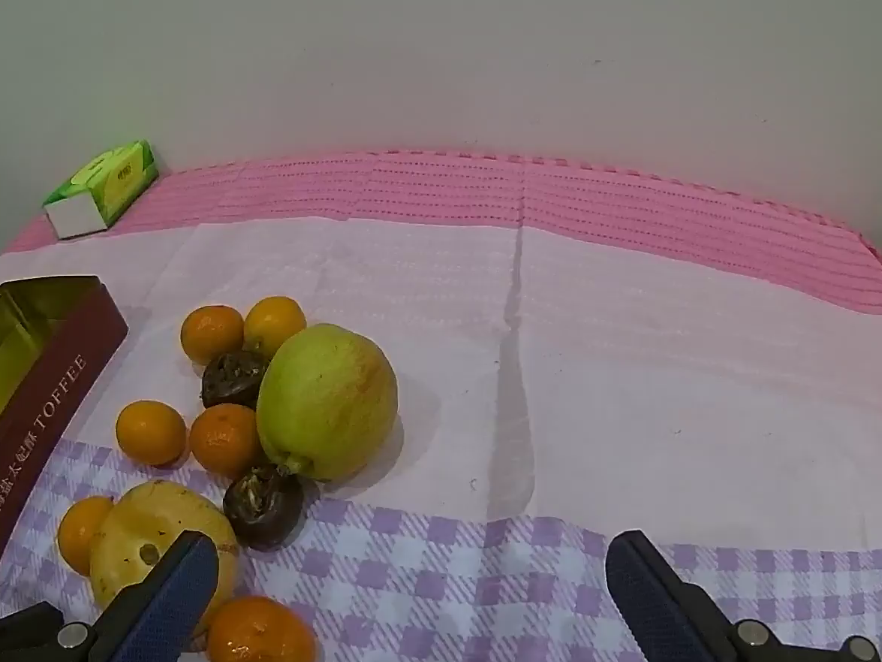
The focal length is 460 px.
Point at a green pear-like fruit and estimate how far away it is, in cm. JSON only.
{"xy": [329, 388], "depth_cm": 18.2}
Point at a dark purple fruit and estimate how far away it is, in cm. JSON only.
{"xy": [263, 503], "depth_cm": 19.1}
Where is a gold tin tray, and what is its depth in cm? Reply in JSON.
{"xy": [75, 323], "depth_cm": 24.9}
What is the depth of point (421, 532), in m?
0.20
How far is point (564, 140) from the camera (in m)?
0.41
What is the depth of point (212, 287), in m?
0.33
